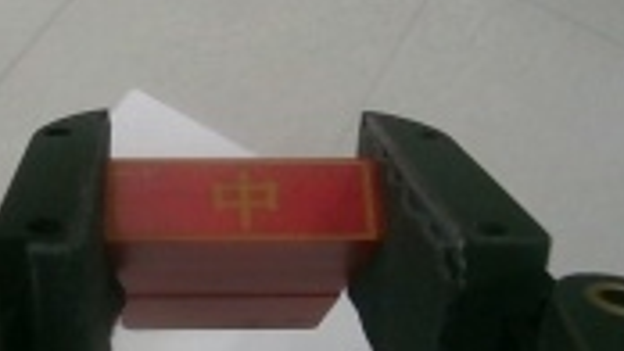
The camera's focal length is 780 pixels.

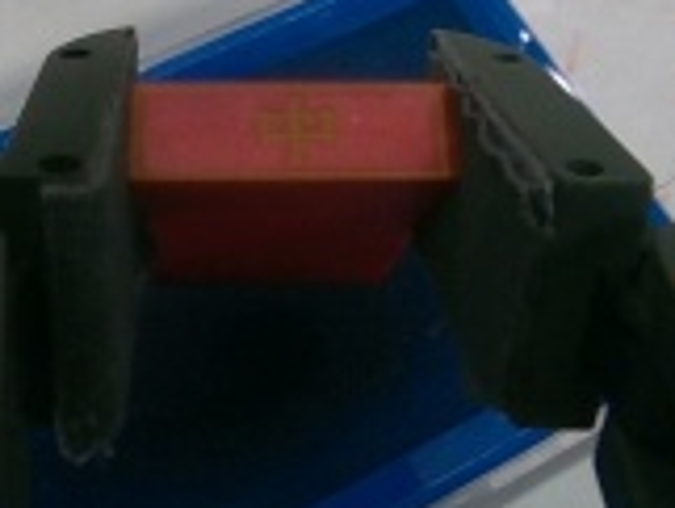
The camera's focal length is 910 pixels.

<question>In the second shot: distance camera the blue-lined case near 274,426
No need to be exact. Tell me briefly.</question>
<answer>The blue-lined case near 274,426 sits 5 inches from the camera.</answer>
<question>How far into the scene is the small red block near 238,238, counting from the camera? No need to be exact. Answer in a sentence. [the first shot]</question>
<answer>The z-distance from the camera to the small red block near 238,238 is 3 inches.</answer>
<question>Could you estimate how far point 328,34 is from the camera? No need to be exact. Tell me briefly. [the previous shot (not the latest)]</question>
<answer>The depth of point 328,34 is 10 inches.</answer>
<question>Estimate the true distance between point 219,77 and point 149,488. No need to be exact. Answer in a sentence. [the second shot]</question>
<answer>A string stretched from point 219,77 to point 149,488 would measure 3 inches.</answer>
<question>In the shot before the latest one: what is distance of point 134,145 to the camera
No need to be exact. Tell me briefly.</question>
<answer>The scene depth at point 134,145 is 8 inches.</answer>
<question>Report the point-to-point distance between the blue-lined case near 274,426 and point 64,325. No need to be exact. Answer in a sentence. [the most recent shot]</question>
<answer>In the real scene, the blue-lined case near 274,426 and point 64,325 are separated by 3 inches, point to point.</answer>
